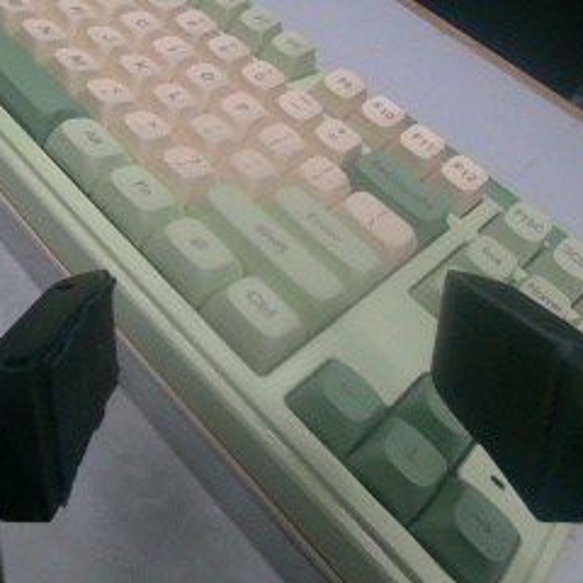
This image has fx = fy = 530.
closer to camera: the green space bar or the Ctrl key seen at x=248, y=314? Use a full sentence. Answer: Between the Ctrl key seen at x=248, y=314 and the green space bar, the nearer to the camera turns out to be the Ctrl key.
What depth does the camera see the keyboard at? Answer in millimetres. Use a full sentence. Answer: From where the picture was taken, the keyboard is about 156 mm away.
Determine the physical width of the Ctrl key seen at x=248, y=314. Answer in millimetres. Use a full sentence. Answer: A gripper closing on the Ctrl key seen at x=248, y=314 needs an opening of about 22 mm.
